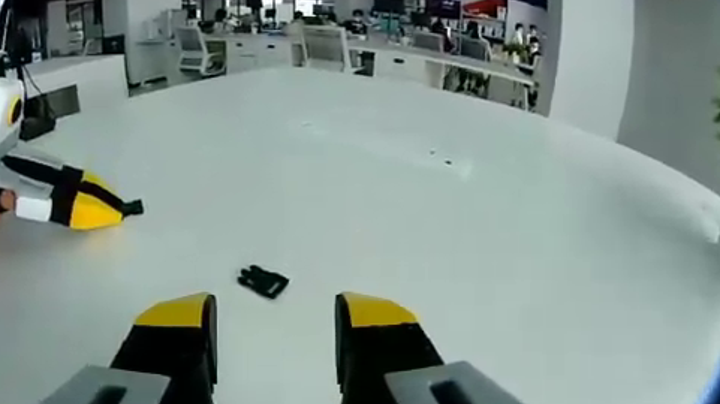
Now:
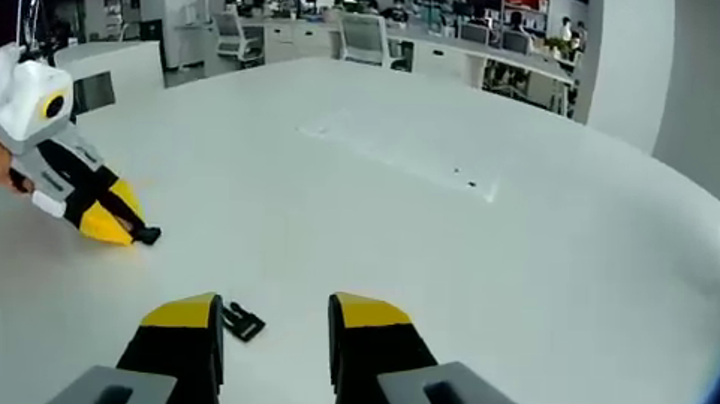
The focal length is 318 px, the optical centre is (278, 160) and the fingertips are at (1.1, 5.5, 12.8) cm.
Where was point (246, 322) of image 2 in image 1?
[269, 280]
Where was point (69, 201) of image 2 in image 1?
[53, 198]
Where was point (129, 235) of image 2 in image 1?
[119, 212]
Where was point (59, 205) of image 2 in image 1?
[45, 204]
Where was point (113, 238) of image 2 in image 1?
[101, 223]
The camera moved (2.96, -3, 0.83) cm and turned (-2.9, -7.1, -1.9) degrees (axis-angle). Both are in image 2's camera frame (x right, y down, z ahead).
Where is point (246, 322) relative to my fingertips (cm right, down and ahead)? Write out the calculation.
In image 1: (269, 280)
Lens distortion: too large to triangulate
Estimated depth ~ 18.6 cm
Right of the camera ~ -2.1 cm
Down from the camera ~ 10.5 cm
Offset = (right, down, depth) - fingertips = (-2.1, 10.5, 18.6) - (1.1, 5.5, 12.8) = (-3.2, 5.0, 5.8) cm
Would closing now pinch that exact spot? no
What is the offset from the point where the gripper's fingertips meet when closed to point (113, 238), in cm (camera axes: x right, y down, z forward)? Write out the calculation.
In image 1: (101, 223)
Lens distortion: significant, but it mostly cancels in the depth
Corrected for the turn = (101, 223) rotated by (2.9, 7.1, 1.9) degrees = (149, 198)
Disparity in y = 198 - 238 = -40 px
Pixels from centre = 198 - 160 = 38 px
Depth = (focal length * move down - pixels from centre * move ahead) / disparity = (318 * (-3) - 38 * 0.83) / (-40) = (-954 - 31.54) / (-40) = -985.54 / (-40) = 24.6 cm
Right of the camera ~ -14.6 cm
Down from the camera ~ 6.9 cm
Offset = (right, down, depth) - fingertips = (-14.6, 6.9, 24.6) - (1.1, 5.5, 12.8) = (-15.7, 1.4, 11.8) cm
Would closing now pinch that exact spot? no
